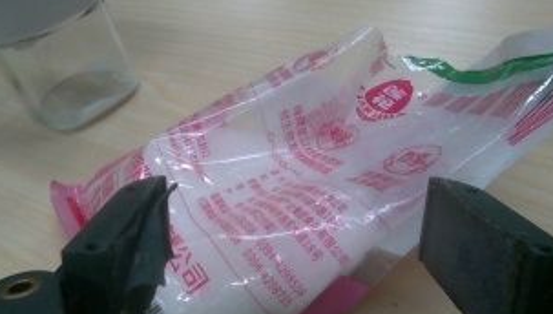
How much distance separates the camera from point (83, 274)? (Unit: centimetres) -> About 6.4 centimetres from the camera.
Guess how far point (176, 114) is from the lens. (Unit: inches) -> 10.2 inches.
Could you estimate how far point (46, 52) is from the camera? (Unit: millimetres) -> The depth is 222 millimetres.
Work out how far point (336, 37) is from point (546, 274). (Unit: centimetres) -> Close to 26.2 centimetres.
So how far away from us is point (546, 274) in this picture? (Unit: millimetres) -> The depth is 66 millimetres.
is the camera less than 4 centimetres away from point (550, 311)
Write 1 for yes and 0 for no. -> 0
